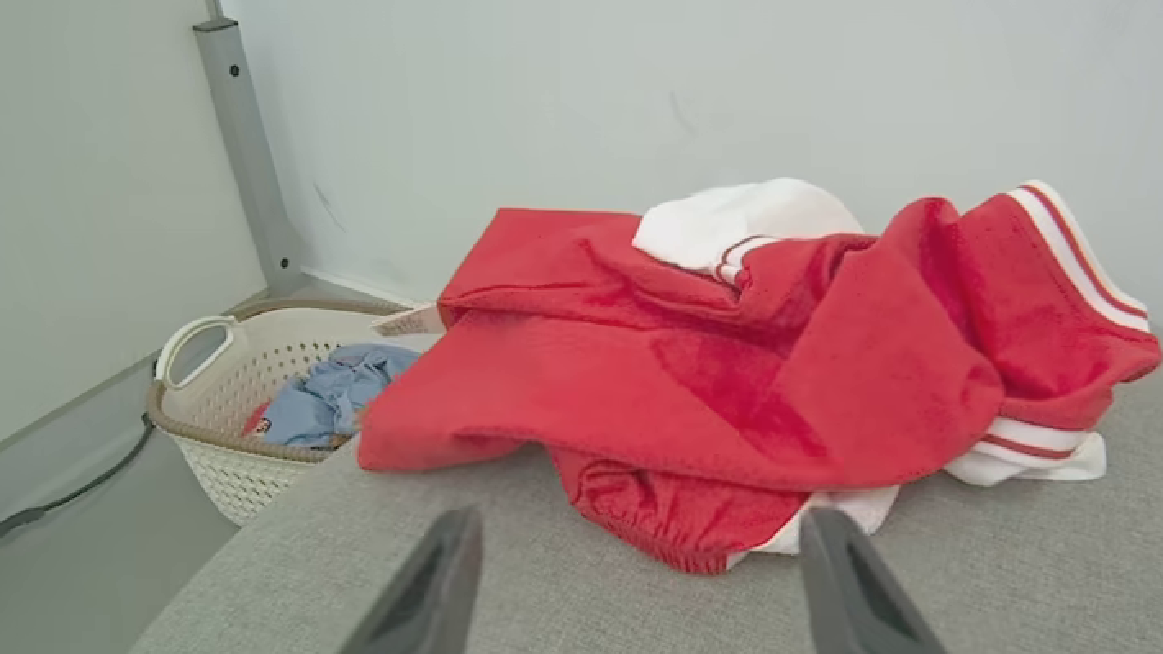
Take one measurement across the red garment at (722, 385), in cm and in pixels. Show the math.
Physical size ~ 31.5 cm
Edge pixels: (376, 401), (1157, 365)
Apparent size = sqrt((1157 - 376)**2 + (401 - 365)**2) = 782 px
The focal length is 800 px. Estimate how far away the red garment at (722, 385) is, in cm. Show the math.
Depth = focal length * physical size / apparent size = 800 * 31.5 / 782 = 32.2 cm
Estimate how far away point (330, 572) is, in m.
0.314
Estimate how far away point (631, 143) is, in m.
0.716
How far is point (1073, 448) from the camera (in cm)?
29.3
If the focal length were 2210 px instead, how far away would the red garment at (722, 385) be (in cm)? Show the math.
Depth = focal length * physical size / apparent size = 2210 * 31.5 / 782 = 89.0 cm
